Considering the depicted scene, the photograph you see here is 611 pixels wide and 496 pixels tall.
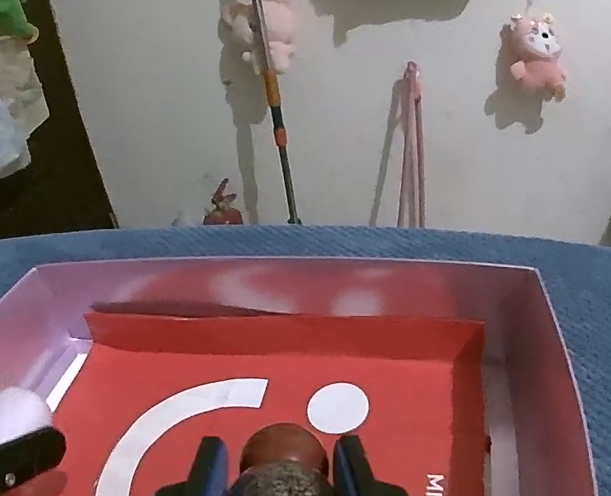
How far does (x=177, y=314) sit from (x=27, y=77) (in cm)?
117.9

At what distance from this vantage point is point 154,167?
1467 millimetres

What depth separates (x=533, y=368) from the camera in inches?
7.05

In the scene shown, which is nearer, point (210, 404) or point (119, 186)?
point (210, 404)

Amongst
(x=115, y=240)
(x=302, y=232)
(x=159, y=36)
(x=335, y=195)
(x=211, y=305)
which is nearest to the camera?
(x=211, y=305)

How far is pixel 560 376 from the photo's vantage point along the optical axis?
0.484 ft

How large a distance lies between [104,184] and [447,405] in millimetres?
1563

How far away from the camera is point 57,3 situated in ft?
3.77

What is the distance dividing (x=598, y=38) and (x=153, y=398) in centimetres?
145.7

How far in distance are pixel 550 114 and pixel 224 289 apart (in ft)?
4.29

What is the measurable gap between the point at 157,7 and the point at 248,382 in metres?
1.30

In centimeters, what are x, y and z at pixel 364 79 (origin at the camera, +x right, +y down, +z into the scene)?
(17.3, -49.9, 123.0)

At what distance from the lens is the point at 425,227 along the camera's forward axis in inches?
56.97

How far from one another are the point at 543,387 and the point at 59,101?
1.50 metres

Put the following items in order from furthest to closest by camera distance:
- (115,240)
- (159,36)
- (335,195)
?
(335,195) → (159,36) → (115,240)

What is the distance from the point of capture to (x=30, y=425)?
15.1cm

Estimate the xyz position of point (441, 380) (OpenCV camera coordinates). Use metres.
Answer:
(0.074, 0.069, 0.223)

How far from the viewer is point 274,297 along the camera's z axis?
0.24m

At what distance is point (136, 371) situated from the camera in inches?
10.36

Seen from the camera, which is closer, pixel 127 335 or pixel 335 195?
pixel 127 335

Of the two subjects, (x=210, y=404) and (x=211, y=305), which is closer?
(x=210, y=404)

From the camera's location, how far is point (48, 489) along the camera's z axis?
19.0 cm

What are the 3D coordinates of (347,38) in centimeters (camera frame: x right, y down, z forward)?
(12.4, -60.7, 117.0)
